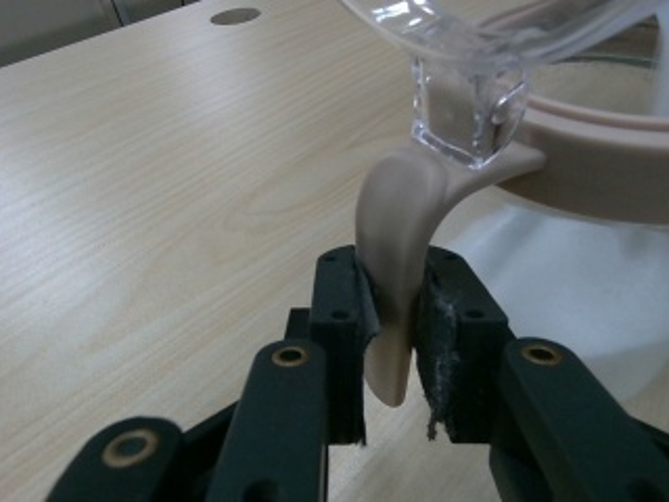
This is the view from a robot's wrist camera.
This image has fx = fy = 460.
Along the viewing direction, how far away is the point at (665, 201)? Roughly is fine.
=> About 6 centimeters.
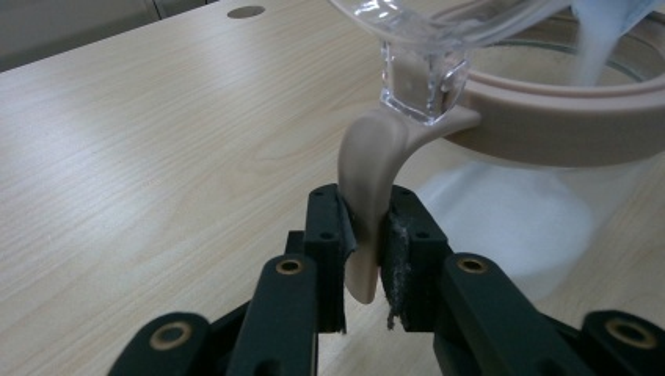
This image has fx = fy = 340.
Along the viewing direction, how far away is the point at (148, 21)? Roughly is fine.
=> About 141 centimeters.
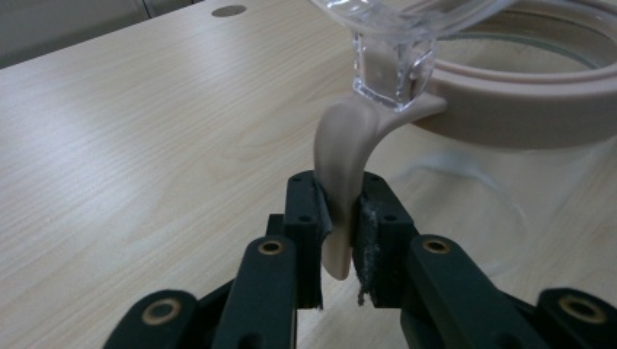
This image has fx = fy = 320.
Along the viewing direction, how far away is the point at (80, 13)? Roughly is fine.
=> About 128 centimeters.
